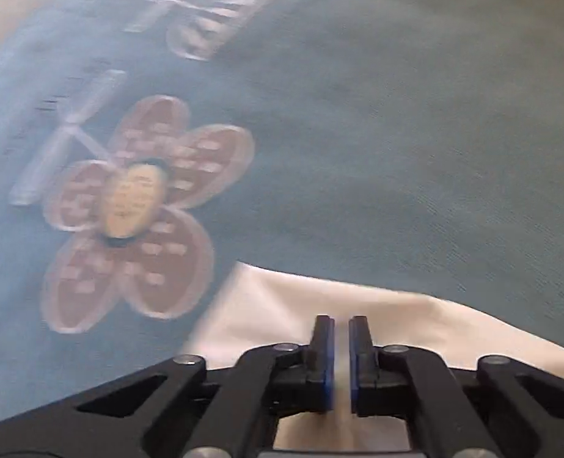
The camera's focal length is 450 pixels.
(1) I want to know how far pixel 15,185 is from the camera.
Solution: roughly 36.0 cm
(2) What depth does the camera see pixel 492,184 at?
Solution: roughly 19.1 cm
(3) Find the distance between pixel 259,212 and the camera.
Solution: roughly 23.5 cm
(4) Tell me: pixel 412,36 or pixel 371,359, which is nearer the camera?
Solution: pixel 371,359
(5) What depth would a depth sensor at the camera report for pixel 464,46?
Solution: roughly 24.5 cm
